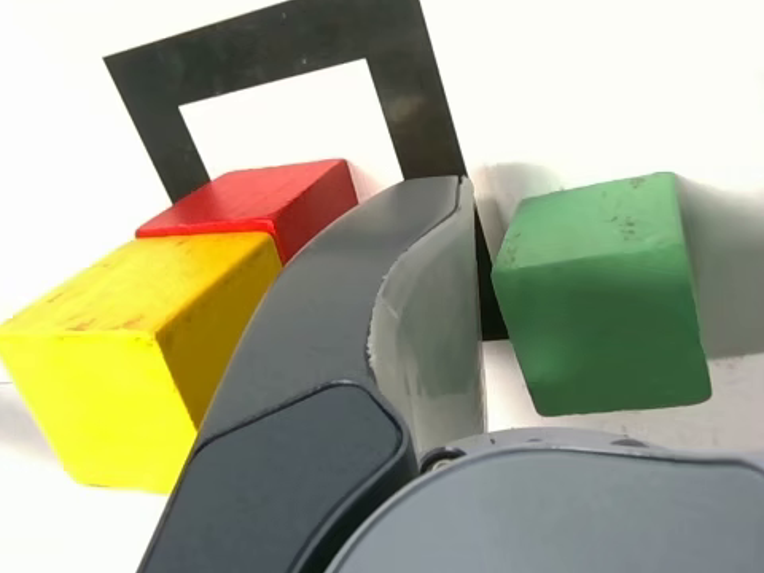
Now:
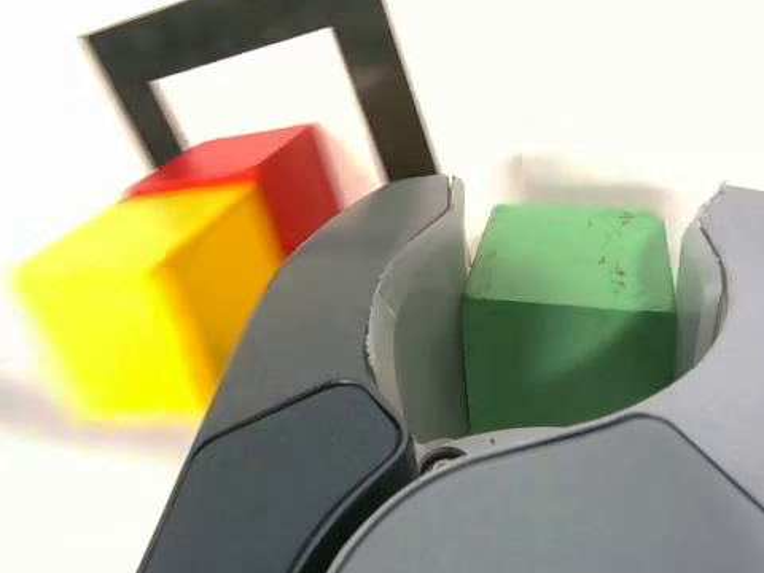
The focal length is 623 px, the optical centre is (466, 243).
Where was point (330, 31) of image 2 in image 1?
[364, 61]
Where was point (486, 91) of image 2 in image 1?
[532, 132]
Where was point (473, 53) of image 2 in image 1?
[520, 91]
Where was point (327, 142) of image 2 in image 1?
[355, 179]
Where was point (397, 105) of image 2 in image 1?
[434, 143]
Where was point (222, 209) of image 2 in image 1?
[238, 259]
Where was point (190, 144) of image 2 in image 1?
[211, 176]
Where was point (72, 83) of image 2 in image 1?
[98, 104]
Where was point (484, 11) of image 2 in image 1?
[534, 47]
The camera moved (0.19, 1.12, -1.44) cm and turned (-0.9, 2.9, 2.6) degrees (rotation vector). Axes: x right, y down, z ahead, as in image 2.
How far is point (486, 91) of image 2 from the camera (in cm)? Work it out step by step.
Same point in image 1: (532, 132)
Lens distortion: small
With the camera's turn undone = (532, 132) rotated by (0.9, -2.9, -2.6) degrees = (495, 120)
Parallax in y = 120 - 91 = 29 px
Pixels from centre = 120 - 243 = -123 px
Depth = (focal length * move down - pixels from centre * move ahead) / parallax = (623 * 1.12 - (-123) * (-1.44)) / 29 = (697.76 - 177.12) / 29 = 520.64 / 29 = 18.0 cm
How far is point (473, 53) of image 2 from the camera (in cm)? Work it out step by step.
Same point in image 1: (520, 91)
Lens distortion: small
With the camera's turn undone = (520, 91) rotated by (0.9, -2.9, -2.6) degrees = (481, 79)
Parallax in y = 79 - 53 = 26 px
Pixels from centre = 79 - 243 = -164 px
Depth = (focal length * move down - pixels from centre * move ahead) / parallax = (623 * 1.12 - (-164) * (-1.44)) / 26 = (697.76 - 236.16) / 26 = 461.6 / 26 = 17.8 cm
